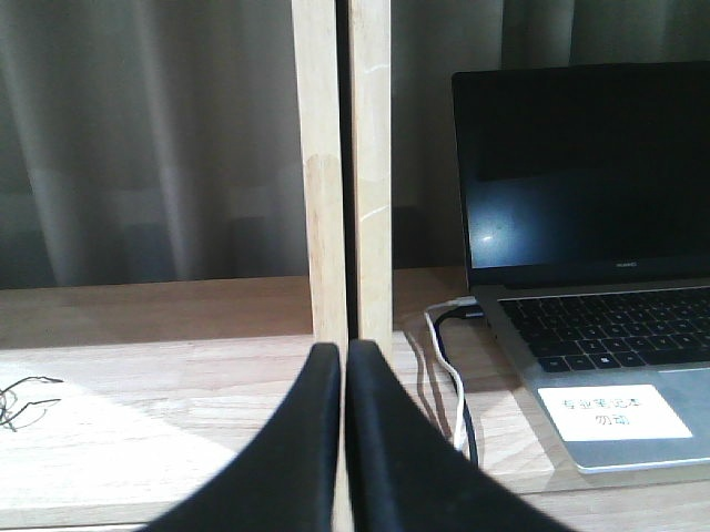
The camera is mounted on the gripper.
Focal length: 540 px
1. How far does the wooden uprights at (323, 166) lie from the point of view of this shot, in cm? Round it. Answer in a sentence.
The camera depth at the wooden uprights at (323, 166) is 25 centimetres.
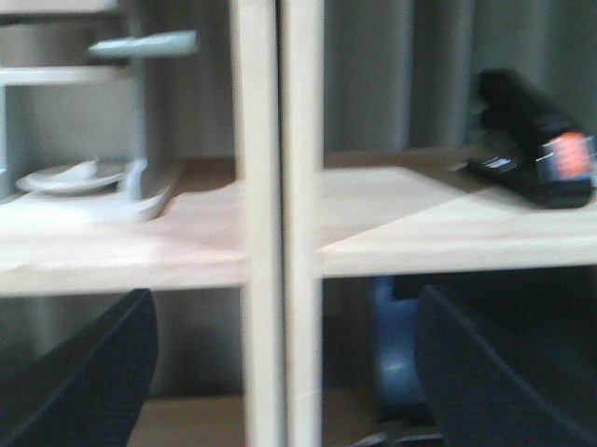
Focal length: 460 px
2. How far does the dish at (74, 178) lie from the point of view of this shot, in cm? Round it. Tell me briefly.
The camera depth at the dish at (74, 178) is 42 centimetres.
